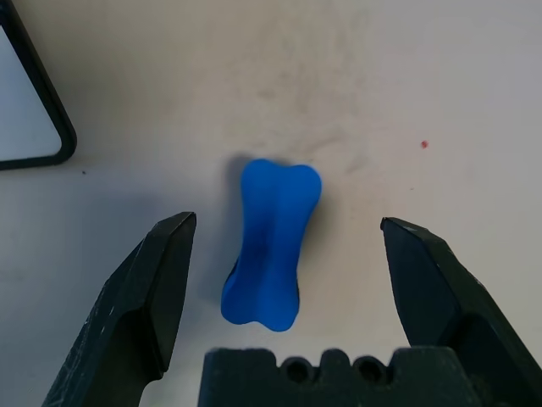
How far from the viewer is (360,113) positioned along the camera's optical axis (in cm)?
15.1

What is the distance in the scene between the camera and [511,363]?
2.56 inches

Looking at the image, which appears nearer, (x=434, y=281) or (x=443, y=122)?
(x=434, y=281)

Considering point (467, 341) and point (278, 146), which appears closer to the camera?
point (467, 341)

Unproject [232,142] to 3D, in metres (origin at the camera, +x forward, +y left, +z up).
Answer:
(0.148, 0.015, 0.027)

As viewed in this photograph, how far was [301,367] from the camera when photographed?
0.064 m

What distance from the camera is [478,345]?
7.4cm

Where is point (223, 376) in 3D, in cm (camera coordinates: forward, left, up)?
(5.8, 0.7, -3.0)

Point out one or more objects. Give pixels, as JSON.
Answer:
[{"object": "blue bone-shaped eraser", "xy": [271, 245]}]

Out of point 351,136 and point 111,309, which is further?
point 351,136

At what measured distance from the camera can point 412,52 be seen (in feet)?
0.481

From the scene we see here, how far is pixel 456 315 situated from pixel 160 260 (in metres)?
0.074

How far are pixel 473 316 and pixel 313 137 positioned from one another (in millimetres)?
98

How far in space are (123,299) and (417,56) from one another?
0.151 metres

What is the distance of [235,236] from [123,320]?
0.088 meters

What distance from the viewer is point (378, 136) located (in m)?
0.154

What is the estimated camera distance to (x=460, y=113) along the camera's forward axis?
15.4 cm

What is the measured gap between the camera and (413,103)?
5.98 inches
